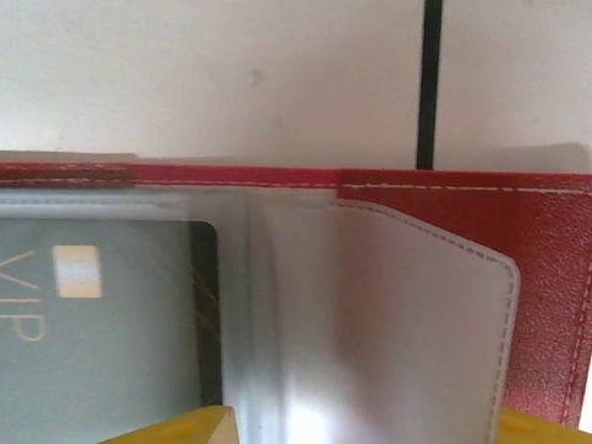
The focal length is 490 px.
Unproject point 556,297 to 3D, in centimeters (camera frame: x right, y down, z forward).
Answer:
(5.7, 1.7, 10.2)

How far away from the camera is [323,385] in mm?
108

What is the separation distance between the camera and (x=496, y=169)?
0.341 ft

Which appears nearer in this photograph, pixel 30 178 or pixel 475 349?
pixel 475 349

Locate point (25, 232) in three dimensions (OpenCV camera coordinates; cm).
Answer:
(-5.3, 0.2, 10.0)

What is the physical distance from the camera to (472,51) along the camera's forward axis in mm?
99

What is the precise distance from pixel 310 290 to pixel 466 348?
0.040 m

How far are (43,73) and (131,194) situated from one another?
0.030 metres

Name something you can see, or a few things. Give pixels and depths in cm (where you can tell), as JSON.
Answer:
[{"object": "grey VIP credit card", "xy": [74, 321], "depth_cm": 10.4}, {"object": "loose clear sleeve page", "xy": [373, 370]}, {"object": "holder", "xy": [556, 284], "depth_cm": 10.1}]

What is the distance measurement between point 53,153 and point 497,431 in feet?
0.323

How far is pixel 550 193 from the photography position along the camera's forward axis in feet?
0.322

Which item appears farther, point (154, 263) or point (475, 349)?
point (154, 263)

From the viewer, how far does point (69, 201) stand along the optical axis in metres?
0.098

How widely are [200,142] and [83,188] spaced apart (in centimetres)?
2.6

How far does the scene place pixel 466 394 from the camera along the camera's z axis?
0.070 meters

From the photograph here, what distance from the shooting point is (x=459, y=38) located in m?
0.098

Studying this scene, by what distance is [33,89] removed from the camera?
103 millimetres
